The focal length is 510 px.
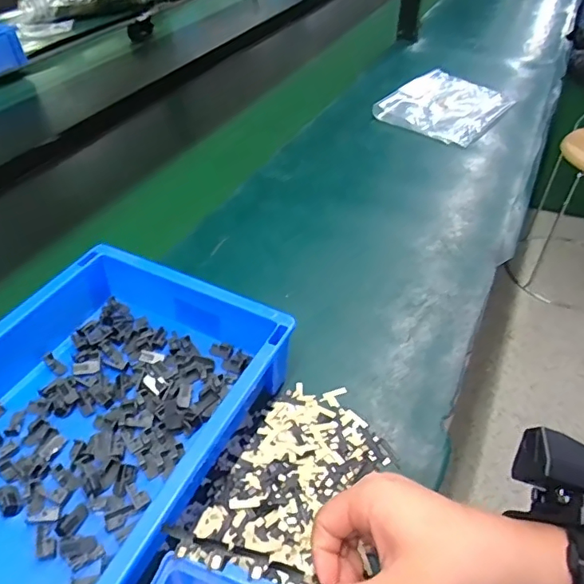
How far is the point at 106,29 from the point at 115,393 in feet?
3.387

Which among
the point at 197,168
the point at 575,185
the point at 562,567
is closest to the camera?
the point at 562,567

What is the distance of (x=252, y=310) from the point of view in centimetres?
43.0

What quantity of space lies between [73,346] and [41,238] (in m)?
0.388

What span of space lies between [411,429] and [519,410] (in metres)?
1.219

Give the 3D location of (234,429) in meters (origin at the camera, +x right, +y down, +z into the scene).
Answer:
(-0.047, 0.114, 0.424)

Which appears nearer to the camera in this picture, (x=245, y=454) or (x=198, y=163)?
(x=245, y=454)

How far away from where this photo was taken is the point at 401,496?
0.273 m

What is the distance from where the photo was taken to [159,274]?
1.522ft

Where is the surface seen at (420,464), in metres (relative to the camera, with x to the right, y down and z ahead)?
(0.101, 0.137, 0.405)

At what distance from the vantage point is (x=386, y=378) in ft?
1.558

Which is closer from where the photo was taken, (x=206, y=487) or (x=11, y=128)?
(x=206, y=487)

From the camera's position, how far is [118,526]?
34.7 centimetres

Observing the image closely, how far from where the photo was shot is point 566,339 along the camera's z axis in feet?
5.713

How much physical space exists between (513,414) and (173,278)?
4.379ft

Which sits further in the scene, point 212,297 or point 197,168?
point 197,168

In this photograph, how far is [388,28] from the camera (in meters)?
1.150

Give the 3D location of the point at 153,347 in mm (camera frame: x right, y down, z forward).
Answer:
(-124, 50, 457)

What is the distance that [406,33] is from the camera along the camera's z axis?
1119 mm

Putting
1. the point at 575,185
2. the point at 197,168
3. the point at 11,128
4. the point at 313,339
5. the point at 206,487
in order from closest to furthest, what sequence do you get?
the point at 206,487 < the point at 313,339 < the point at 197,168 < the point at 11,128 < the point at 575,185

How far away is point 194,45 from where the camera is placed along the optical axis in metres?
1.527

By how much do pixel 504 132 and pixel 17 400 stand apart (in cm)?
81.0

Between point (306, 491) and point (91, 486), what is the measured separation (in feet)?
0.508
